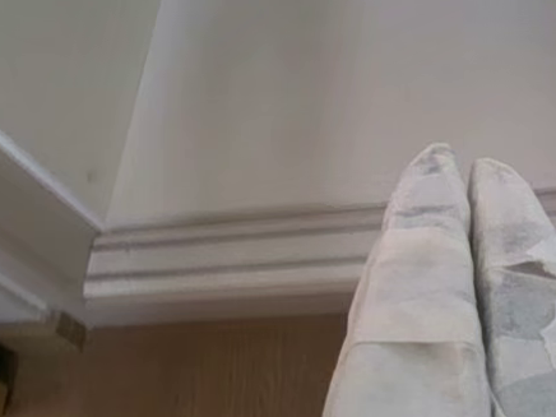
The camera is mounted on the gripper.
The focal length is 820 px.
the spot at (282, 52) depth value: 1.09 m
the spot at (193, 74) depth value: 1.13 m
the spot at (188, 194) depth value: 1.04 m
